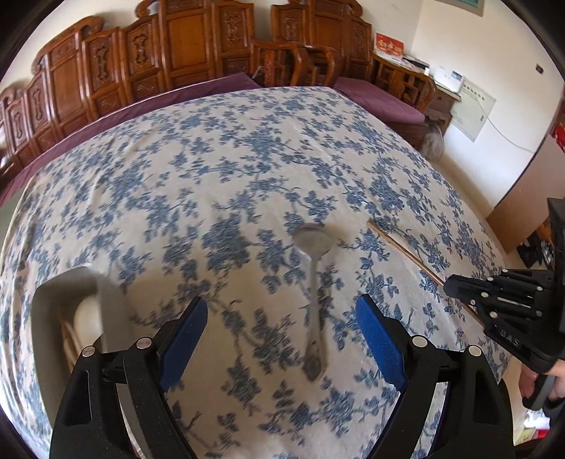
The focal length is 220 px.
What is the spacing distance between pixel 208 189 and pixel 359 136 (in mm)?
306

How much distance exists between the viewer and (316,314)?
19.0 centimetres

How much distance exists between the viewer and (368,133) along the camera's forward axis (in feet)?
1.280

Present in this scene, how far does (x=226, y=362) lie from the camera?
16.0cm

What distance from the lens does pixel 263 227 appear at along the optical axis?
23.8 centimetres

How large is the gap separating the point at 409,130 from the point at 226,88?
2.951 ft

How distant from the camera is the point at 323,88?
1.776 feet

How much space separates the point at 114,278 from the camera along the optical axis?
186 mm

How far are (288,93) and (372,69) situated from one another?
110.2 centimetres

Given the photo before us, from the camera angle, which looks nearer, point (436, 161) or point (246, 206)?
point (246, 206)

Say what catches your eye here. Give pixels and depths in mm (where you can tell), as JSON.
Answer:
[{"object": "metal tray", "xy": [53, 300]}, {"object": "chopstick", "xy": [399, 247], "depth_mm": 237}, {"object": "metal spoon", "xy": [313, 282], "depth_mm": 207}]

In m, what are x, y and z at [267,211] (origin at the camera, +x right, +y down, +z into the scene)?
(-0.017, -0.034, 0.251)

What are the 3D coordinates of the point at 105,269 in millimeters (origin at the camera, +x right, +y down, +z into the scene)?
(-205, 34, 190)

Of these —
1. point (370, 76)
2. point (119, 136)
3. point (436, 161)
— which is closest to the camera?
point (119, 136)

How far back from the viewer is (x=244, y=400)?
14.3cm

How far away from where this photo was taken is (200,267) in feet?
0.675

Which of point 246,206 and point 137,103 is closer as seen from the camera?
point 246,206

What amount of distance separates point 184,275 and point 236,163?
0.173m
